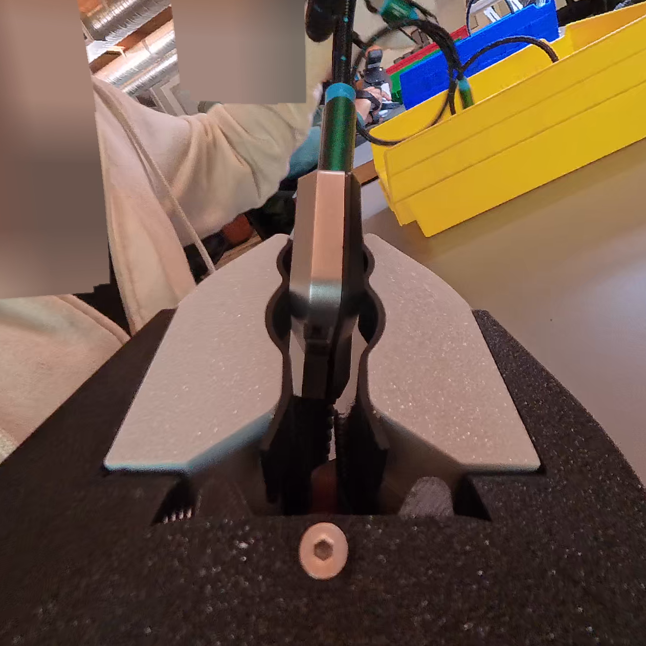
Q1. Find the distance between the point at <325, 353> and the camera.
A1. roughly 11 cm

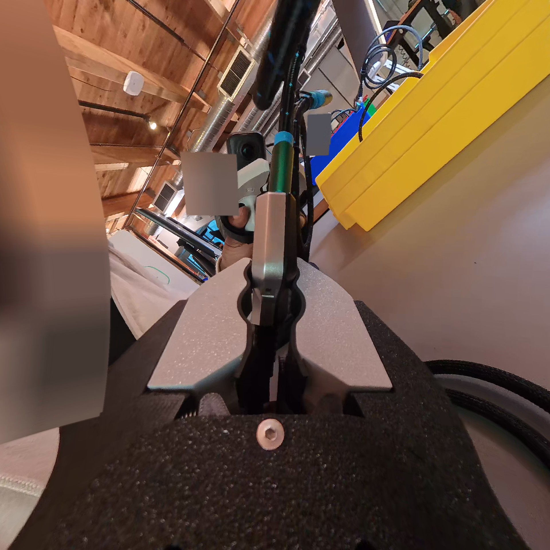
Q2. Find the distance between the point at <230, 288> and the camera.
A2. roughly 10 cm

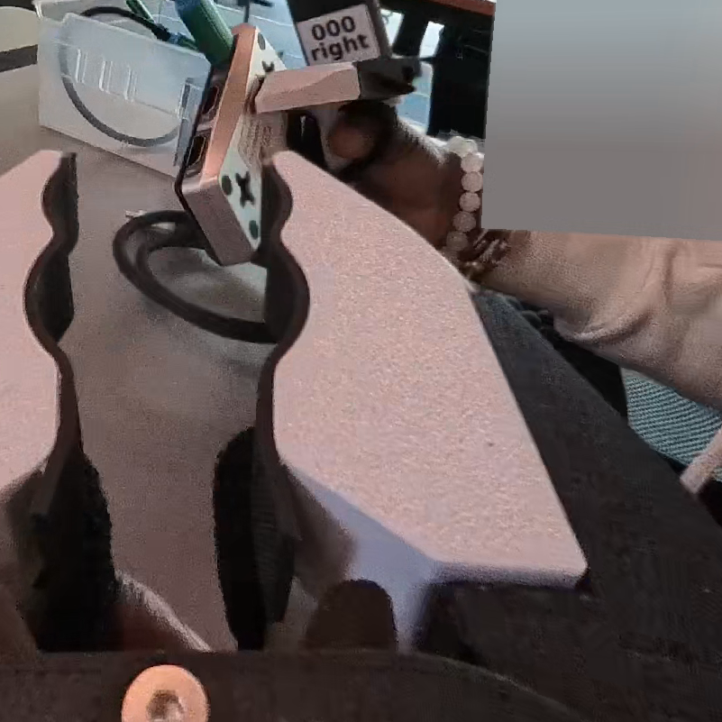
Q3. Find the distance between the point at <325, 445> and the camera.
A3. roughly 8 cm

